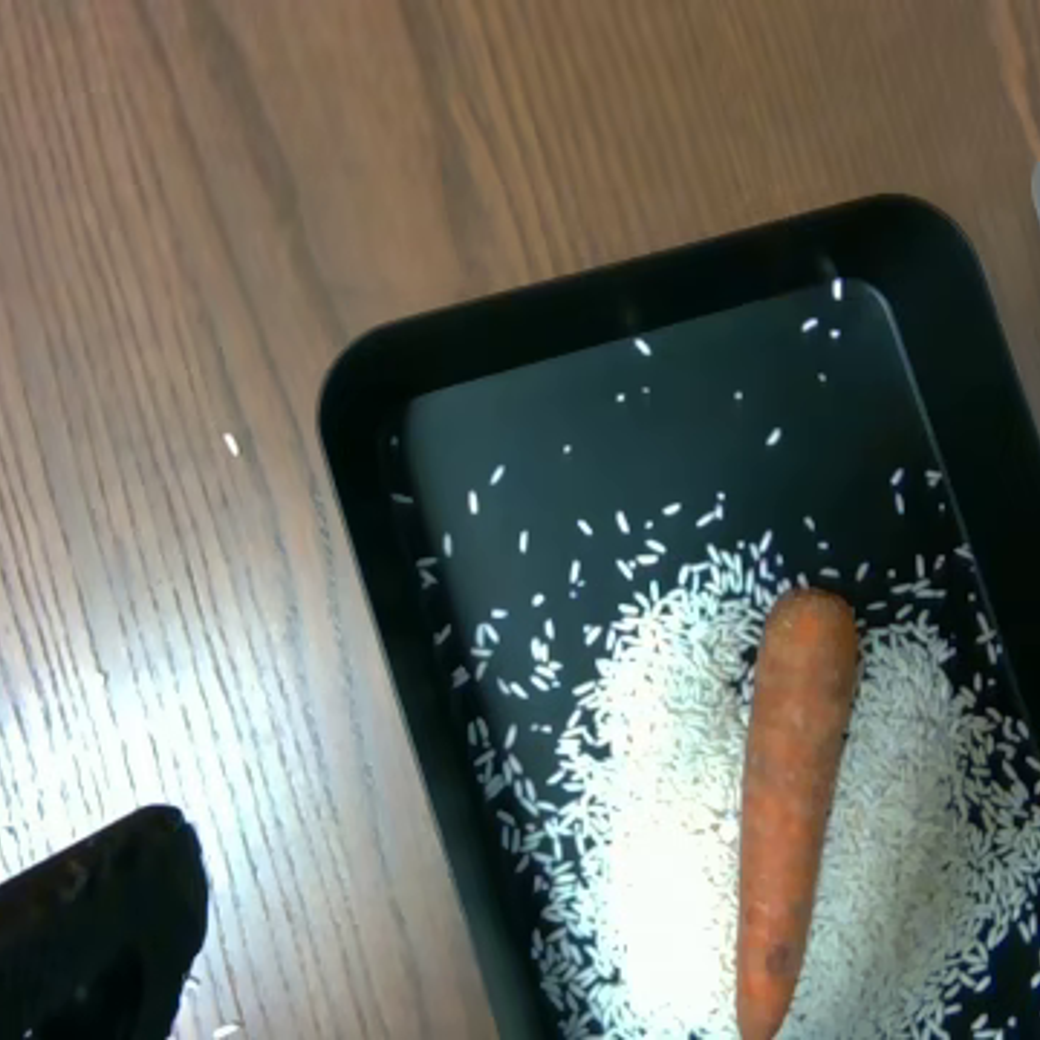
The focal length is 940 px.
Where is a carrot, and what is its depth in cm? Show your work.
Pixel: (810, 637)
Opposite edges: (744, 809), (827, 821)
Span in the image = √((827 - 744)² + (821 - 809)²) = 84 px
Real span ≈ 2.3 cm
Distance from the camera = focal length × real span / span in the image = 940 × 2.3 / 84 = 25.7 cm
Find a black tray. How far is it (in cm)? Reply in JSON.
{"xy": [507, 377], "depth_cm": 28.1}
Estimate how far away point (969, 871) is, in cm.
28.5
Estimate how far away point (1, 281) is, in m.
0.27
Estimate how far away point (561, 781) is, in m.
0.27
